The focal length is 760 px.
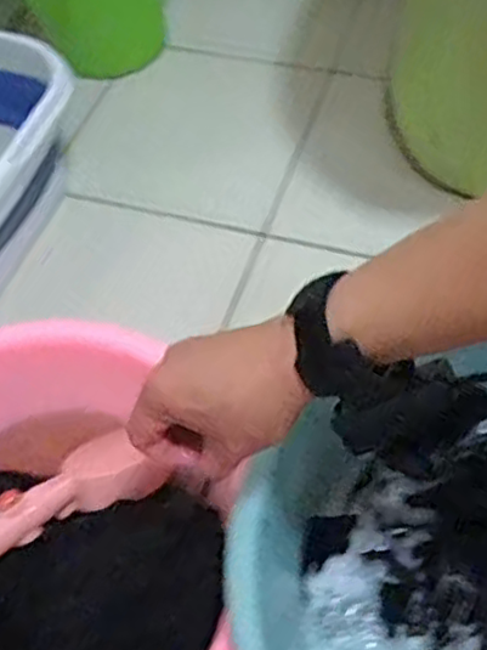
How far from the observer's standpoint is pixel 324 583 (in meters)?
0.64

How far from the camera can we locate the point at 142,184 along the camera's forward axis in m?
0.95

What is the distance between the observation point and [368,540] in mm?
653

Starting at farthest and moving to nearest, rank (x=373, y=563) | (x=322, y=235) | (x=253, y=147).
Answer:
(x=253, y=147) > (x=322, y=235) > (x=373, y=563)

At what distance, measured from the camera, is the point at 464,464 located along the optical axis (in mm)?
679

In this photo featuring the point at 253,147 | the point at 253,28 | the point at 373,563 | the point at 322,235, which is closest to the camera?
the point at 373,563

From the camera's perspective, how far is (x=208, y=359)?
0.43 metres

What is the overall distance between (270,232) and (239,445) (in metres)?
0.49

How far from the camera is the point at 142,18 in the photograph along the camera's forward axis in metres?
1.01

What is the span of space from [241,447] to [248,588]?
12.3 centimetres

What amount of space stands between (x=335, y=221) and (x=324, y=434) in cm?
26.9

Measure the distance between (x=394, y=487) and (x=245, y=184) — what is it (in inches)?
17.98

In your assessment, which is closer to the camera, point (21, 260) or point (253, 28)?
point (21, 260)

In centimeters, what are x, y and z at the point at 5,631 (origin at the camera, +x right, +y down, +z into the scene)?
(-18.3, 23.5, 61.8)

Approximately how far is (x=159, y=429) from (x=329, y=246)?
44.7cm

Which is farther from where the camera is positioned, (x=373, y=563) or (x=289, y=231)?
(x=289, y=231)

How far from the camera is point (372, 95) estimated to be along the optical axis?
1.00 m

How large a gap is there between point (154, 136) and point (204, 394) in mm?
616

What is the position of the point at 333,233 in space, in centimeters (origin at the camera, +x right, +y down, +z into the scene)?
(10.2, -10.3, 84.8)

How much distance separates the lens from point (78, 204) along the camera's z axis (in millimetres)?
932

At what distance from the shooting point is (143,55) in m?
1.06

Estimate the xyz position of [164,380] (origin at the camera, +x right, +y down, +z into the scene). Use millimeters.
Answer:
(-45, 31, 439)

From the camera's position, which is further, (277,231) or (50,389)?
(277,231)
